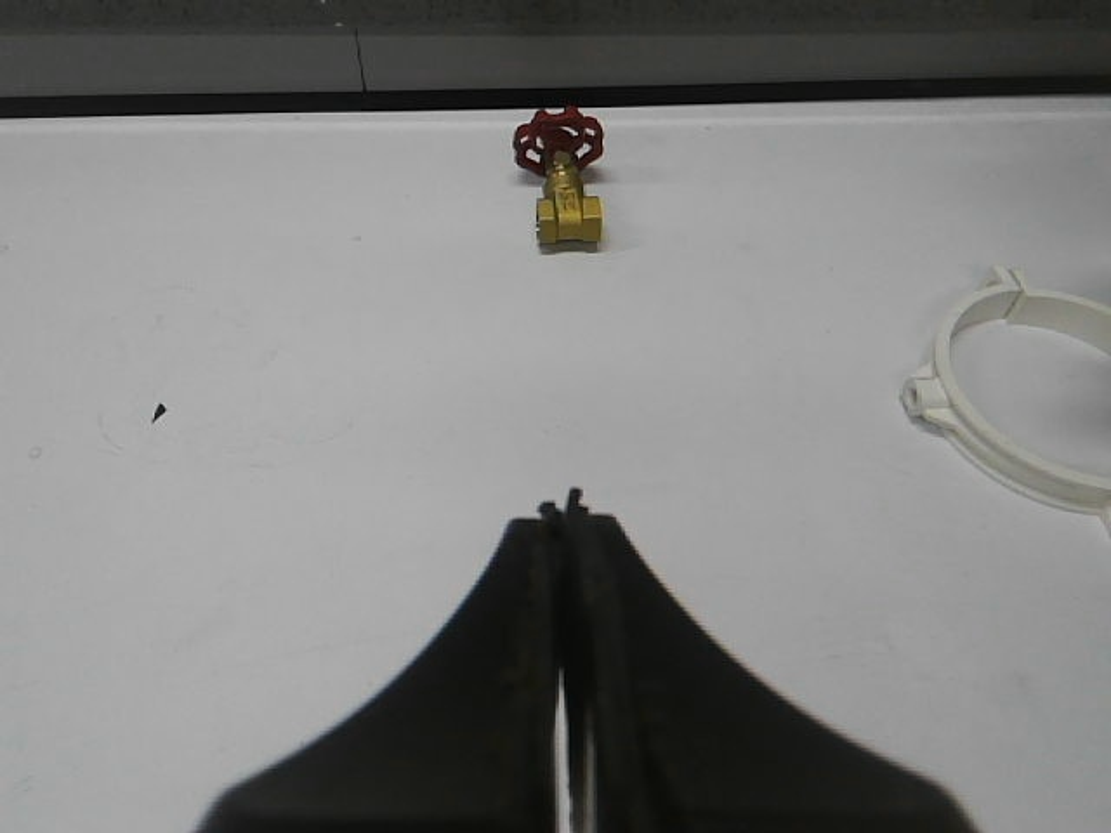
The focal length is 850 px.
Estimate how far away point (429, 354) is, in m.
0.42
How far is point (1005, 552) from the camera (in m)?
0.36
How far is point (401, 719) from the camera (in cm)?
7.1
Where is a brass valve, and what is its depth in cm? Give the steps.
Position in the image: (558, 146)
Edges: (558, 113), (558, 242)
Size in the image = 242 - 113 = 129 px
True size ≈ 7.3 cm
Depth = focal length · true size / size in the image = 850 · 7.3 / 129 = 48.1 cm
